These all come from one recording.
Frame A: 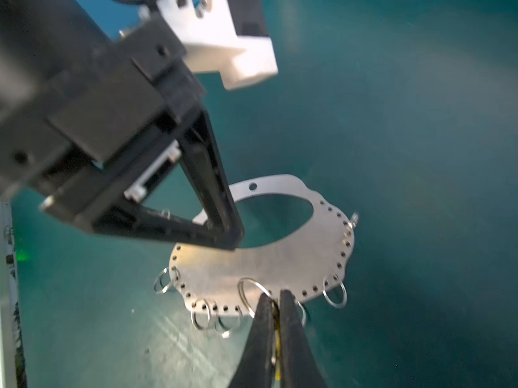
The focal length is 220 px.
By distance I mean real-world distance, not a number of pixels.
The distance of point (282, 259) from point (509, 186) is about 21.4 centimetres.
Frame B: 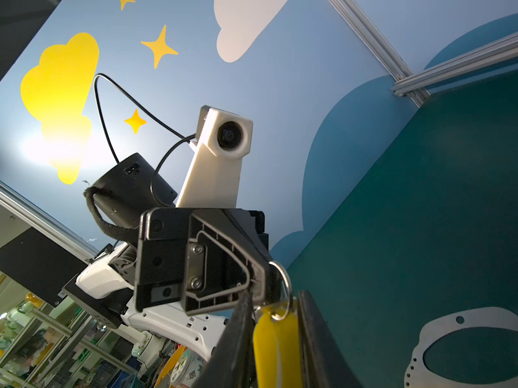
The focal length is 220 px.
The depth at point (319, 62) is 63.5 centimetres.
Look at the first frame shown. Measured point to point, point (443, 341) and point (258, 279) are 14.1 centimetres apart.
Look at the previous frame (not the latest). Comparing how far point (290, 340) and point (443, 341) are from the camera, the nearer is point (290, 340).
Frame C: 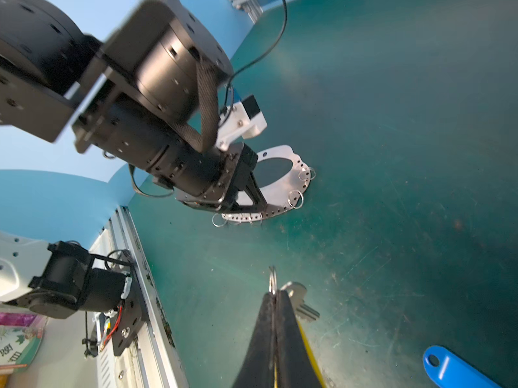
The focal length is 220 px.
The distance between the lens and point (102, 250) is 60.7 centimetres.
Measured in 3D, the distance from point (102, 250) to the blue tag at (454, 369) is 70.7 centimetres.
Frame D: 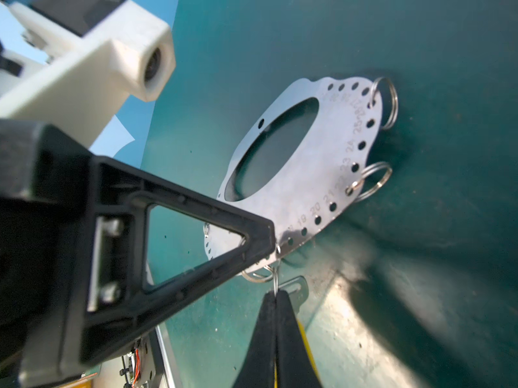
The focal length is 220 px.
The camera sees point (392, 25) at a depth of 10.5 centimetres.
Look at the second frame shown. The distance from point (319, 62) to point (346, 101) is 14.2 centimetres.
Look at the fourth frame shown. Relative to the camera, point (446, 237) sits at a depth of 8.5 centimetres.
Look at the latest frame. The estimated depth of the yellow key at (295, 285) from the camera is 13.5 centimetres.
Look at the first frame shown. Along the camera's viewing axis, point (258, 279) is 19.9 centimetres out.
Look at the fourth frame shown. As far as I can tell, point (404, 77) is 10.0 centimetres from the camera.
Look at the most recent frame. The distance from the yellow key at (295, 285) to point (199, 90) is 27.3 centimetres.
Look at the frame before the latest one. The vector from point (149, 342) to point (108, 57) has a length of 35.7 centimetres.
